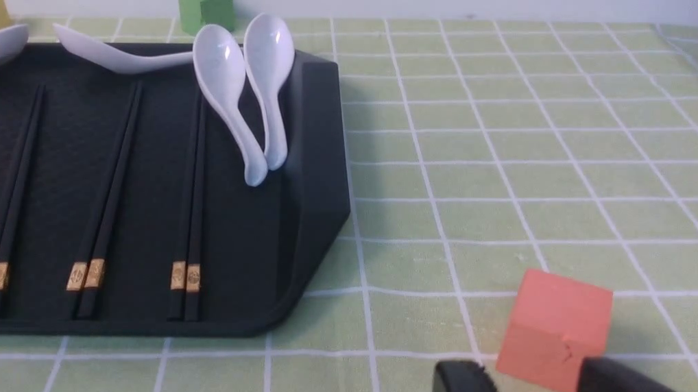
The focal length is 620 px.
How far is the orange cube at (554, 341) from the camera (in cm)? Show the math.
Physical span ≈ 5.1 cm
Edge pixels: (541, 386), (573, 279)
Span in pixels = sqrt((573 - 541)^2 + (386 - 279)^2) = 112 px
Depth = focal length * physical span / span in pixels = 620 * 5.1 / 112 = 28.2 cm
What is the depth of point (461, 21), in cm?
58.7
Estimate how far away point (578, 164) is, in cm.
41.5
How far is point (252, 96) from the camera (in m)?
0.471
